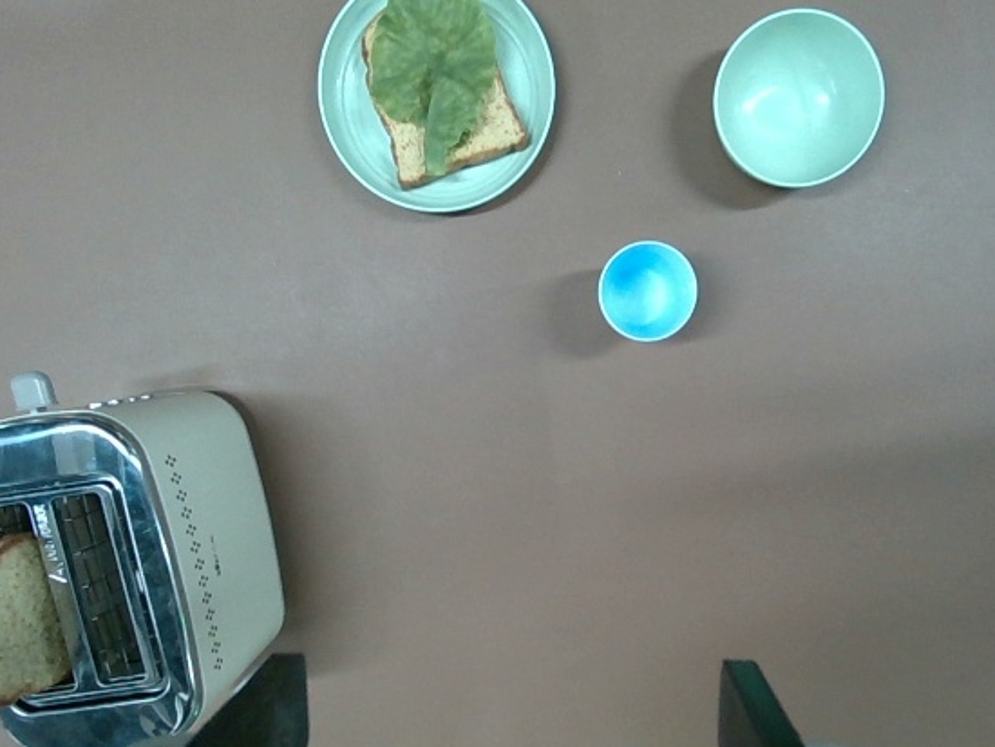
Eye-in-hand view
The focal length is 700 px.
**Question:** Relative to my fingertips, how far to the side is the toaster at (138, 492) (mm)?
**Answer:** left by 278

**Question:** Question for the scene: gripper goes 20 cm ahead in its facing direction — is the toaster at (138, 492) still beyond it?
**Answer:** Yes.

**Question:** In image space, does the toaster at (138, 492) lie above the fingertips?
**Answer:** Yes.

